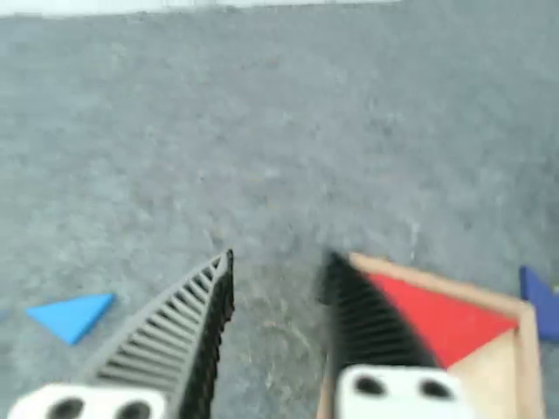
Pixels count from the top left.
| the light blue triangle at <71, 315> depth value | 21.3 cm |
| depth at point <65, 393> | 7.1 cm |
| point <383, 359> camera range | 8.4 cm |
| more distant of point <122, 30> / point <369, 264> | Point <122, 30> |
